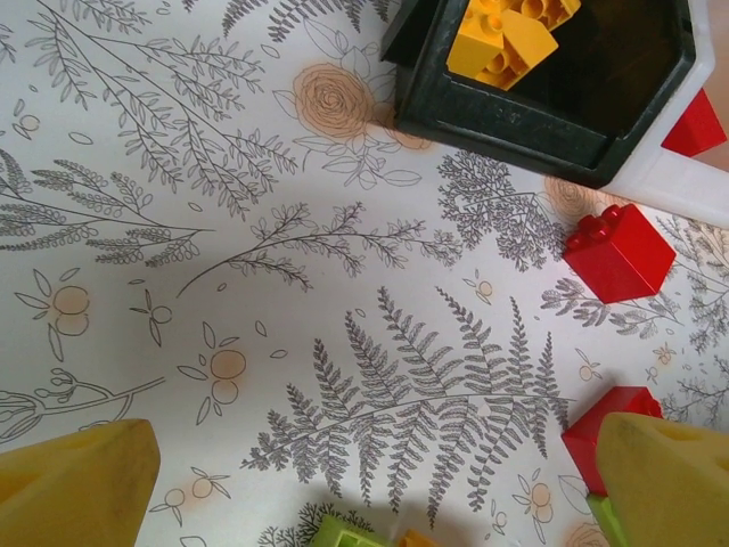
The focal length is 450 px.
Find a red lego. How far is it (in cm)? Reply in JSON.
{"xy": [621, 256], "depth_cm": 21.9}
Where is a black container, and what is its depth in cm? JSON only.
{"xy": [571, 91], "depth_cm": 24.8}
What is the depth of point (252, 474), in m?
0.163
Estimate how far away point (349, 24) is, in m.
0.224
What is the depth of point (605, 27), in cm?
23.2
